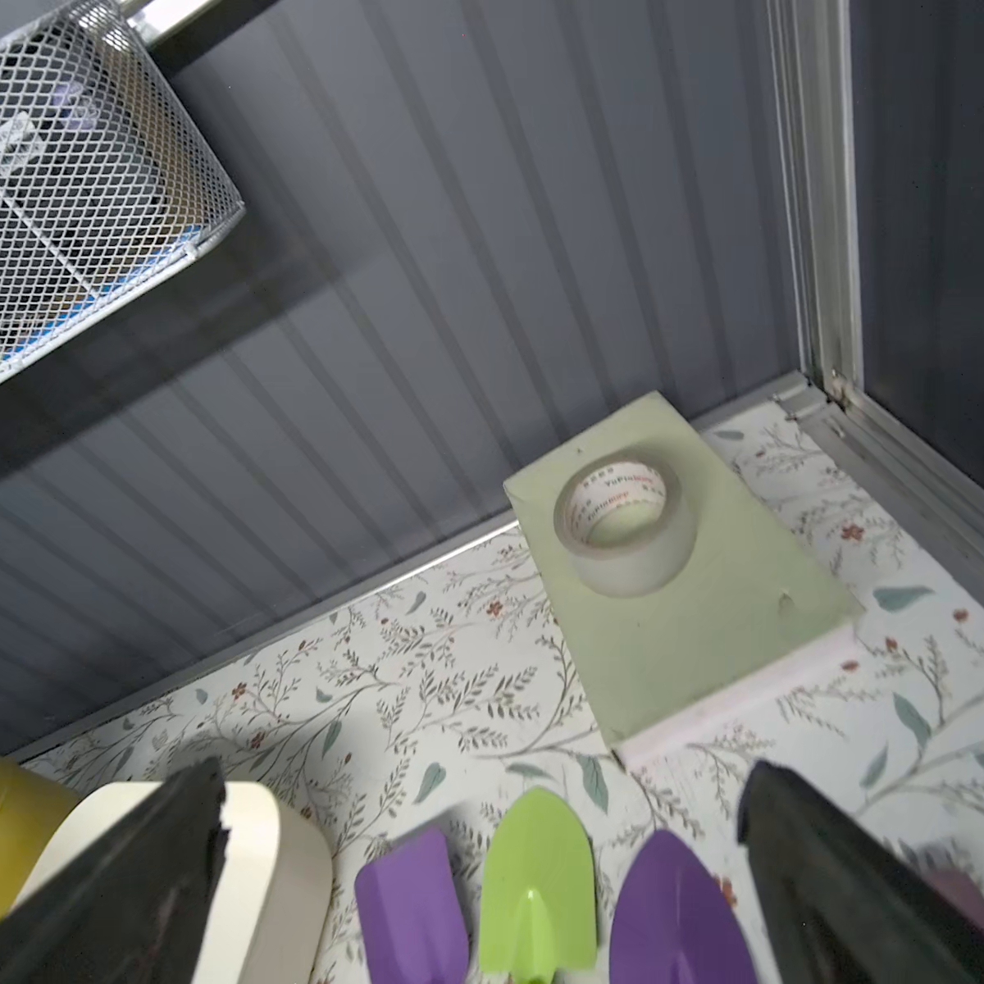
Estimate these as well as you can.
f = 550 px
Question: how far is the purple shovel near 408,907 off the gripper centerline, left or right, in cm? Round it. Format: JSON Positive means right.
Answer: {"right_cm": -6}

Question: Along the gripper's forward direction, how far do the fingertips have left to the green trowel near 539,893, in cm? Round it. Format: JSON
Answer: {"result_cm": 13}

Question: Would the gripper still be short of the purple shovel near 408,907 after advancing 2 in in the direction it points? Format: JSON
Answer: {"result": true}

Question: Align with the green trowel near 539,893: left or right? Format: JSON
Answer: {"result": "right"}

